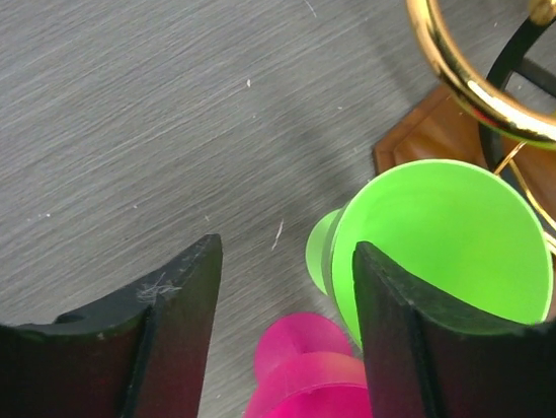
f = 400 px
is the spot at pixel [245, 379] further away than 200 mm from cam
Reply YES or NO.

YES

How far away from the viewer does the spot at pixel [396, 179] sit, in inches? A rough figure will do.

6 in

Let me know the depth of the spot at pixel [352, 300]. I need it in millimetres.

146 mm

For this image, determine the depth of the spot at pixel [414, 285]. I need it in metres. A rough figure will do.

0.10 m

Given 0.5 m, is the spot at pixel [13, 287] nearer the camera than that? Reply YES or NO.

YES

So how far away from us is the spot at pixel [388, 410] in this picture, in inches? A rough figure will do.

4 in

